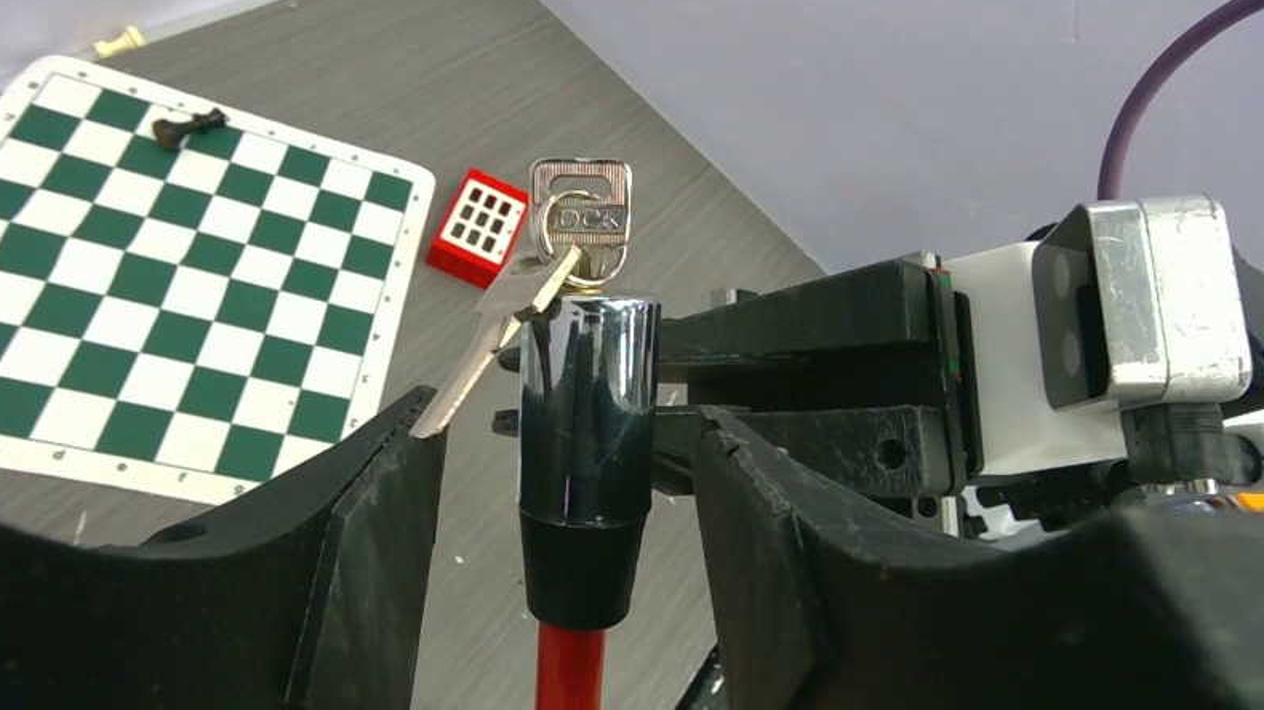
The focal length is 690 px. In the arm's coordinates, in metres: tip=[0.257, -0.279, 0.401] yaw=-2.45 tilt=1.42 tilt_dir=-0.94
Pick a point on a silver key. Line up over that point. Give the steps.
Silver key: at (532, 279)
Going straight down, the gripper lands at: (570, 413)
Offset right in the image ≈ -0.019 m
Offset up in the image ≈ 0.008 m
Image right, in the arm's axes = (cos(yaw), sin(yaw)) = (cos(-2.45), sin(-2.45)) = (-0.770, -0.638)
Image up, in the arm's axes = (-sin(yaw), cos(yaw)) = (0.638, -0.770)
Move = offset right × image right + offset up × image up = -0.019 × (-0.770, -0.638) + 0.008 × (0.638, -0.770) = (0.020, 0.006) m
Goal = tip + move = (0.257, -0.279) + (0.020, 0.006) = (0.277, -0.273) m
Distance to move = √(0.020² + 0.006²) = 0.021 m
Already lined up (within 0.02 m)? 0.021 ≥ 0.02, so no
